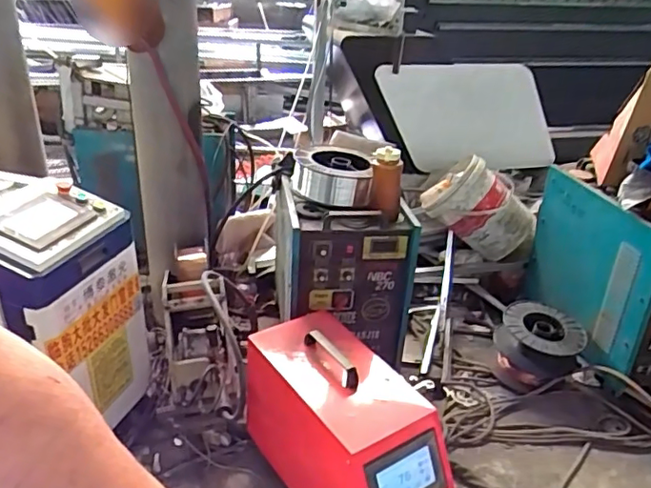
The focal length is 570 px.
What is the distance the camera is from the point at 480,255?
234.0 centimetres

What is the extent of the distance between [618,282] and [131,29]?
160.2 centimetres

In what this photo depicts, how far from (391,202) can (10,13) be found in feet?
5.197

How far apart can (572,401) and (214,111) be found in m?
1.691

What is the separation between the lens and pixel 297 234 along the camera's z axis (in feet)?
5.009

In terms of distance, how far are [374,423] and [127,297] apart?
726 mm

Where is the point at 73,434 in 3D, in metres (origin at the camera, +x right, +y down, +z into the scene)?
(-0.100, 0.075, 0.223)

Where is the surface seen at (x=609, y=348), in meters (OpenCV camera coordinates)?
(0.876, 0.322, 1.803)

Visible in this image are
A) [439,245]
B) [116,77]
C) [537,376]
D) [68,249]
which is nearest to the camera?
[68,249]

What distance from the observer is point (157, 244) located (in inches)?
79.78

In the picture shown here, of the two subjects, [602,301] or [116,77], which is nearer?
[602,301]

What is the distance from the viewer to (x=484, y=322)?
219.7cm

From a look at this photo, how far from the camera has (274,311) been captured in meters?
2.226

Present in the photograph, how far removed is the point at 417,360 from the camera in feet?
6.501

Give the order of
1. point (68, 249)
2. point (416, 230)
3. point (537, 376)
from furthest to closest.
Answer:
point (537, 376) > point (416, 230) > point (68, 249)

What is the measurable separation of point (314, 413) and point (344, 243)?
0.474 m

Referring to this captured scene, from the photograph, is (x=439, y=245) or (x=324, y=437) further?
(x=439, y=245)

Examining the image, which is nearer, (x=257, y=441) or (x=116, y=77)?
(x=257, y=441)

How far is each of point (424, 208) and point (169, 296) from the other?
3.745 ft

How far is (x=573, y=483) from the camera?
158.5 centimetres

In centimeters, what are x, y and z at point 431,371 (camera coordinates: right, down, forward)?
(35.6, 43.0, 194.9)

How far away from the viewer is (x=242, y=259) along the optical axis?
2390mm

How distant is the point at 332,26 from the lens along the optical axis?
2.472 meters
